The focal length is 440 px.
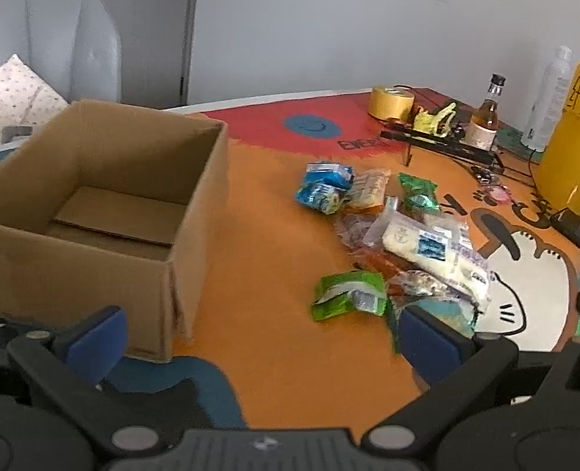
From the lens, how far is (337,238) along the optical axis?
1.487ft

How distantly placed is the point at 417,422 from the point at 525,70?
42.58 inches

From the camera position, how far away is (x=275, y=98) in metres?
0.781

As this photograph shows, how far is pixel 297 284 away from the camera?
38.8 cm

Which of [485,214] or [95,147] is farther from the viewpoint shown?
[485,214]

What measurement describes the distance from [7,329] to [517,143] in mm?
946

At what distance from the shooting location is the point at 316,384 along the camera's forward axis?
12.03 inches

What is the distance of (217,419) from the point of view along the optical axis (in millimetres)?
267

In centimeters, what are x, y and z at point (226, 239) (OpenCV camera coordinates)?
(-6.1, 0.4, 42.2)

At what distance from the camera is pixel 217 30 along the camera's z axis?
1869 mm

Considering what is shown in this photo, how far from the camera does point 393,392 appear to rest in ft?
1.011

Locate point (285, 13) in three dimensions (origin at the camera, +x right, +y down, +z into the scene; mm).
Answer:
(-7, -826, 1486)

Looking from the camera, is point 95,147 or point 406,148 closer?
point 95,147

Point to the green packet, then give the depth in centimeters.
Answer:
[351,295], 35.4 centimeters

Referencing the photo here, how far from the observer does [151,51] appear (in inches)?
77.96

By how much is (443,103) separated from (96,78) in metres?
0.880

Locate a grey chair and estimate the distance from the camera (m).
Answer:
(34, 60), 0.932 m

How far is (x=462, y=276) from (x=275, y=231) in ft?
0.628

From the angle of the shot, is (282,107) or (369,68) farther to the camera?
(369,68)
